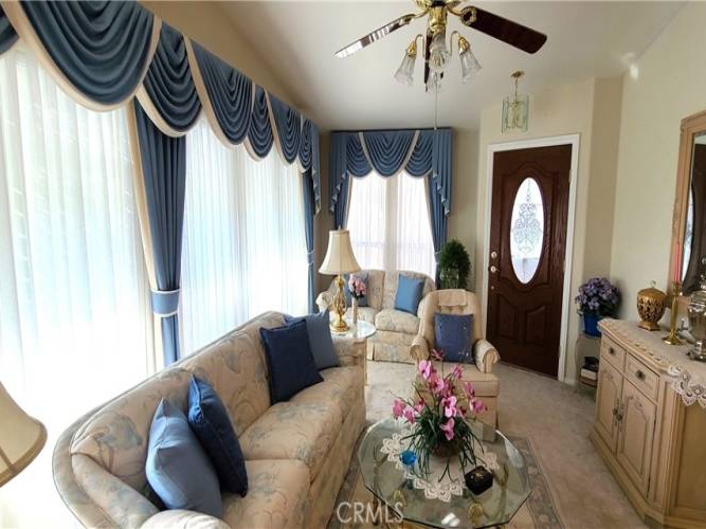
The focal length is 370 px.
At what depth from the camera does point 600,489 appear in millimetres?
2104

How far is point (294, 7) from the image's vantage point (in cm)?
265

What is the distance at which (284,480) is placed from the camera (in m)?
1.55

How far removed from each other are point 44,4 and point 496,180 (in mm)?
3640

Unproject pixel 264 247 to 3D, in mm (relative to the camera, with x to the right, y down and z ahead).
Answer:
(-826, -165, 3554)

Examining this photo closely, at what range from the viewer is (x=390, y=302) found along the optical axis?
440 cm

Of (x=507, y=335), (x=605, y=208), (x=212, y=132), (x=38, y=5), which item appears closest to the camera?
(x=38, y=5)

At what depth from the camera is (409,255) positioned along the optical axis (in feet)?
16.4

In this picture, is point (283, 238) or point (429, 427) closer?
point (429, 427)

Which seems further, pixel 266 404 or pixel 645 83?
pixel 645 83

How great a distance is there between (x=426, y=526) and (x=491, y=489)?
1.11 feet

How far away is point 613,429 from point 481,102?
10.7ft

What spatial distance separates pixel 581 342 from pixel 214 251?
128 inches

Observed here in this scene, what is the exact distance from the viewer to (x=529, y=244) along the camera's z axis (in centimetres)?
372

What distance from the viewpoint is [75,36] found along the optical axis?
1.54 metres

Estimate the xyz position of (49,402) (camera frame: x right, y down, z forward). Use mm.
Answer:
(-1296, 592, 1673)

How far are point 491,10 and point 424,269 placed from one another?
305cm

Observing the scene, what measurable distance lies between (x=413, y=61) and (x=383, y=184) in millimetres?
3217

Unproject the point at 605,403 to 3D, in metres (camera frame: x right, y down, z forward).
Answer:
(1.70, 0.93, 2.39)

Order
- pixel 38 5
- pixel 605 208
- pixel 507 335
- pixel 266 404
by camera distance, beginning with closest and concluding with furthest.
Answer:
pixel 38 5, pixel 266 404, pixel 605 208, pixel 507 335

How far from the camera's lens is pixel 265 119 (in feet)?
10.4

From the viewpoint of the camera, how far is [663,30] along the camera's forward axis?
98.2 inches

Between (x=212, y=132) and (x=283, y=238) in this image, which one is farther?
(x=283, y=238)
